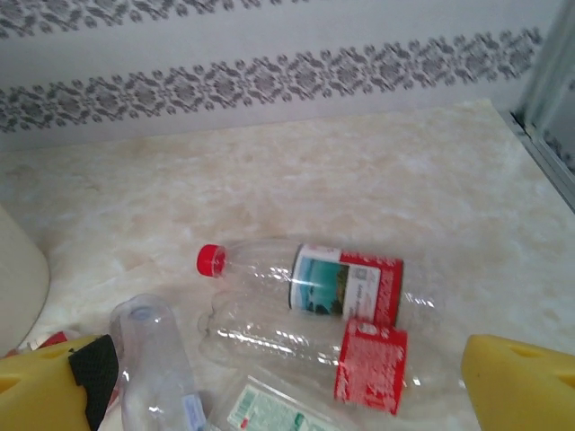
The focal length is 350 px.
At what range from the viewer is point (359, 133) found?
1.700ft

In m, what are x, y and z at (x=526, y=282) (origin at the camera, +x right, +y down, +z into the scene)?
(0.230, 0.061, 0.337)

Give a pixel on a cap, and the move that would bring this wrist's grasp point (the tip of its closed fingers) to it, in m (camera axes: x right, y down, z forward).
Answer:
(211, 260), offset (-0.073, 0.004, 0.243)

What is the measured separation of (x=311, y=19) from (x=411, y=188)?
0.250 metres

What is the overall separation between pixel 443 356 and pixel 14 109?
66.0 centimetres

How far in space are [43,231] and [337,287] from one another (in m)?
0.394

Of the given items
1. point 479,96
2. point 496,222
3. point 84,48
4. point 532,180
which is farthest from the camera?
point 479,96

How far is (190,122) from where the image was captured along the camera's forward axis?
1.817 feet

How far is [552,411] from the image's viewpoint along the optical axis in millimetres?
63

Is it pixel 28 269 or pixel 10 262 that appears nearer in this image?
pixel 10 262

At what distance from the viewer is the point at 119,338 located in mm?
288

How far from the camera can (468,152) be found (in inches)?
18.42

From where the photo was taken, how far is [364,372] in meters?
0.241

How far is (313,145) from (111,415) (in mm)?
392

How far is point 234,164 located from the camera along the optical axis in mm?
500

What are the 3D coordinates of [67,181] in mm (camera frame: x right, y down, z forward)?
(-323, -55, 515)

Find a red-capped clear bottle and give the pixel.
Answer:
(305, 283)

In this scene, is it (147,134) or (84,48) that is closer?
(84,48)

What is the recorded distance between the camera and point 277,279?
1.104 ft
